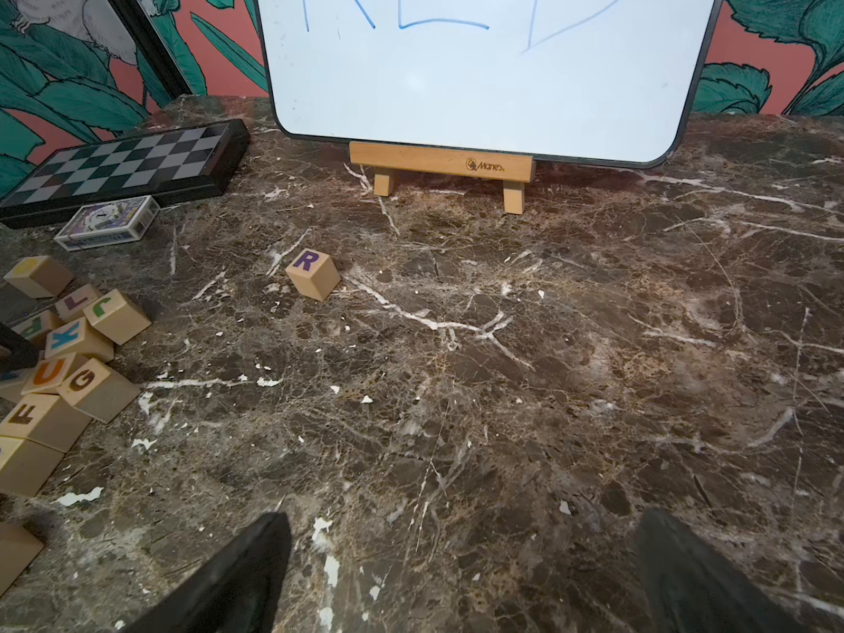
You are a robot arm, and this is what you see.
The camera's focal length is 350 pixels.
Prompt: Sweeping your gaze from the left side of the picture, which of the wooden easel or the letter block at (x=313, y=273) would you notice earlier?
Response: The letter block.

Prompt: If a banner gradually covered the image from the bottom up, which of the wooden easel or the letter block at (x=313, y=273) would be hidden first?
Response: The letter block.

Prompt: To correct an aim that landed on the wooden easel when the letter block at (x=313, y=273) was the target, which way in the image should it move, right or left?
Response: Left.

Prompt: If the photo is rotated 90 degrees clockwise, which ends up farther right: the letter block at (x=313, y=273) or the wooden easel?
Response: The wooden easel.

